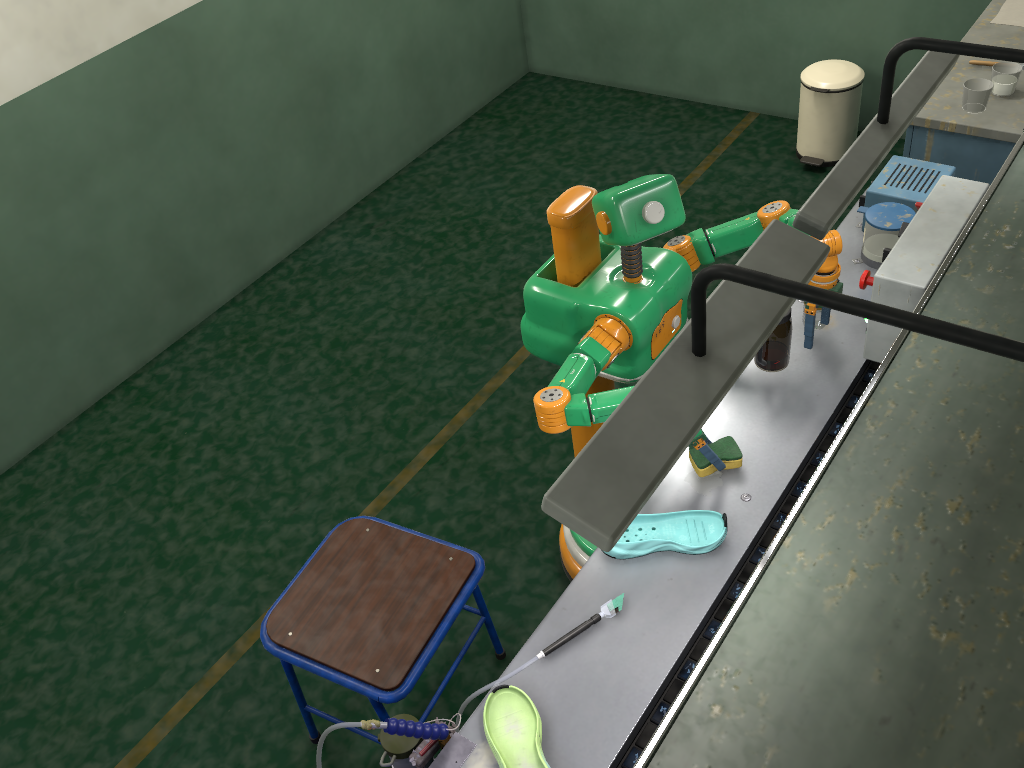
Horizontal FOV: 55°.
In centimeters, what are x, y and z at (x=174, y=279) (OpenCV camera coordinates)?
(-130.2, -40.3, 375.7)

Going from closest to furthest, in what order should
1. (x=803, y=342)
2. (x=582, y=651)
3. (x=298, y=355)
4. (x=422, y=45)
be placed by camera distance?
1. (x=582, y=651)
2. (x=803, y=342)
3. (x=298, y=355)
4. (x=422, y=45)

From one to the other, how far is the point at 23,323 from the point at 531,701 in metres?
2.49

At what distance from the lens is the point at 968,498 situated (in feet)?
4.81

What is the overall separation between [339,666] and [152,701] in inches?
32.97

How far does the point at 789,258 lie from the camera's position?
4.195 ft

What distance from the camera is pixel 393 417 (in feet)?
11.01

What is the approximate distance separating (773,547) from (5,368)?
9.268ft

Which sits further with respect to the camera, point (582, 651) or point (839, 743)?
point (582, 651)

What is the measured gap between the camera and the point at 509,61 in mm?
5049

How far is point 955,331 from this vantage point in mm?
930

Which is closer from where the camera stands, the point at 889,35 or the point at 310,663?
the point at 310,663

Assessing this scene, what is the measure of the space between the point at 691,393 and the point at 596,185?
328.8 centimetres

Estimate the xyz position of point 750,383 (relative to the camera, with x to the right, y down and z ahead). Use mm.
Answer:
(528, -1, 2155)

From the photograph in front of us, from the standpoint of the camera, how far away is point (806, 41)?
13.792ft

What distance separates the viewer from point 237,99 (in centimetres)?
373.5

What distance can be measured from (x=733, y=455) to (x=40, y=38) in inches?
99.73

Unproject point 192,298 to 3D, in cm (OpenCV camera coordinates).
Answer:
(-126.5, -33.8, 385.6)

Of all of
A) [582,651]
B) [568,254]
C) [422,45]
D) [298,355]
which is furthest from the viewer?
[422,45]

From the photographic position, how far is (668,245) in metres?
2.20

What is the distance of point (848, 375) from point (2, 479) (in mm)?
2833

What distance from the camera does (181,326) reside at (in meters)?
3.85

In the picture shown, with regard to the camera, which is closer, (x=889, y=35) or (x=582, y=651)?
(x=582, y=651)
